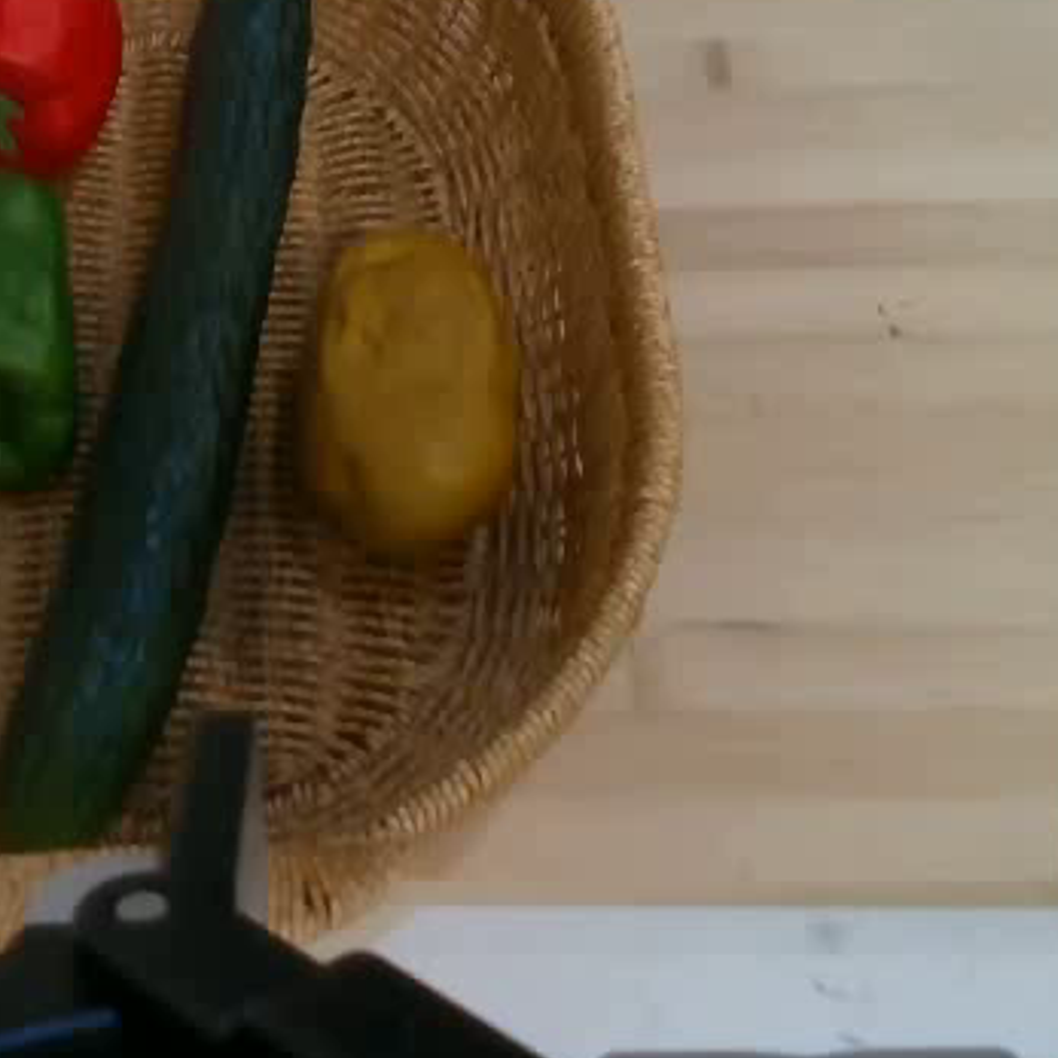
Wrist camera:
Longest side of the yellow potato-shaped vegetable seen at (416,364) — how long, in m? 0.088
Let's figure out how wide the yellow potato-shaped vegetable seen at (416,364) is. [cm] 5.5
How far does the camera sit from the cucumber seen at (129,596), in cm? 45.8
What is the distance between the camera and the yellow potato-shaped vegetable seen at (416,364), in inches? 18.5
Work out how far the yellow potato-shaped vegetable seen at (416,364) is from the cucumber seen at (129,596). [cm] 9.3
